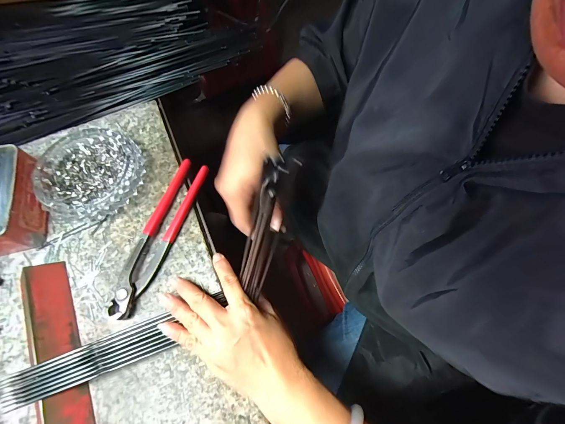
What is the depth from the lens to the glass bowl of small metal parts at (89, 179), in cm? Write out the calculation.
Edges: (33, 172), (145, 172)
Actual span across the line of sight ≈ 14.2 cm
Span in pixels = 145 - 33 = 112 px
Focal length ≈ 270 px
Depth = focal length * actual span / span in pixels = 270 * 14.2 / 112 = 34.2 cm
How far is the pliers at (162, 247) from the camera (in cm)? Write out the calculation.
Edges: (202, 165), (117, 320)
Actual span across the line of sight ≈ 20.9 cm
Span in pixels = sqrt((202 - 117)^2 + (320 - 165)^2) = 177 px
Depth = focal length * actual span / span in pixels = 270 * 20.9 / 177 = 31.9 cm
